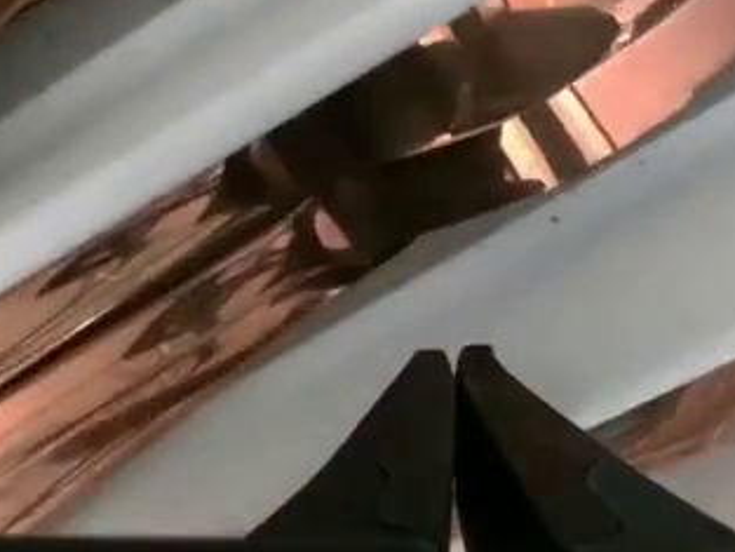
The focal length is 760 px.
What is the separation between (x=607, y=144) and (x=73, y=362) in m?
0.10

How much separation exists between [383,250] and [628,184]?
1.70 inches

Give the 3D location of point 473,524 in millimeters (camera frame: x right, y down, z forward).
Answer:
(12, 29, 89)

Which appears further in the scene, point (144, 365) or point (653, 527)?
point (144, 365)

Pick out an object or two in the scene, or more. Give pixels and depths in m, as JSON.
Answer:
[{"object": "white ridge", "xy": [658, 266], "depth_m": 0.122}]

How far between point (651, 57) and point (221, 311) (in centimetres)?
8.2

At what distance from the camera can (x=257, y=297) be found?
5.17 inches

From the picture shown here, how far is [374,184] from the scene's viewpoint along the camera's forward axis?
122 mm

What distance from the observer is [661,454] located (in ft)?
0.47

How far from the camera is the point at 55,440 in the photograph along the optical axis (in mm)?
138

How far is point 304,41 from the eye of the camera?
0.305ft

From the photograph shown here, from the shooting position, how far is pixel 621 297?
0.402 feet

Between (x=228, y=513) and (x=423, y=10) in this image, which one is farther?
(x=228, y=513)

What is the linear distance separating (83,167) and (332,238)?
0.137 feet

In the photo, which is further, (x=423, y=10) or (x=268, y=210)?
(x=268, y=210)

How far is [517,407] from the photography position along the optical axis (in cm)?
8.6

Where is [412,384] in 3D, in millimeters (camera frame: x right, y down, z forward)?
(5, 13, 92)

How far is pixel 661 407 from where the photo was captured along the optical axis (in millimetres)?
135
